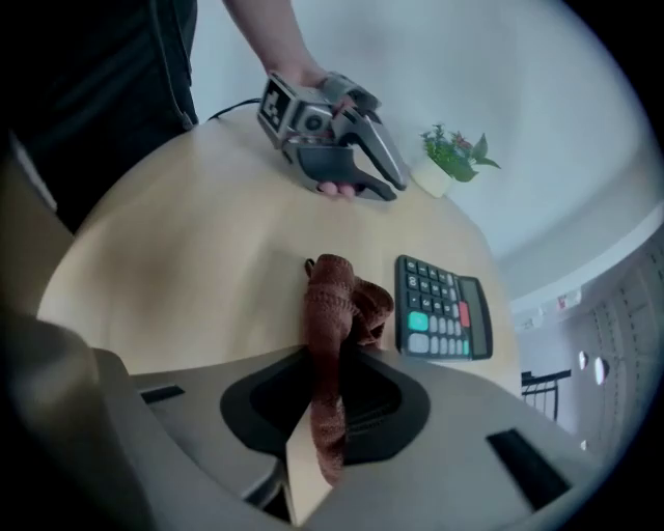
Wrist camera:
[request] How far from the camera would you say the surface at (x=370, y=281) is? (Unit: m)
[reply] 0.157 m.
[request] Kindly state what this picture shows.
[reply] The picture shows a brown cloth at the jaws of a gripper over a light wooden table, with a calculator, a potted plant and a second hand-held gripper nearby.
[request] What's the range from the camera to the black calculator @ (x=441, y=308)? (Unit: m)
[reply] 0.150 m.
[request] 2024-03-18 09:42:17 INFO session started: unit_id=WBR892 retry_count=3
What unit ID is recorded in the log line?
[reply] The recorded unit ID is WBR892.
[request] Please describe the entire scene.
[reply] A wrist-level view shows a gripper in the foreground with a brown cloth at its jaws, above a light wooden table. A black calculator lies to the right of the cloth, and a potted plant stands near the far edge of the table. A person in dark clothing holds another gripper device on the far side.
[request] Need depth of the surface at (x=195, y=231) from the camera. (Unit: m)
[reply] 0.106 m.
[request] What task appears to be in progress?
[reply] Handling a brown cloth with grippers
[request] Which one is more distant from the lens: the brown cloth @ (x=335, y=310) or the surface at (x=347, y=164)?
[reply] The surface at (x=347, y=164).
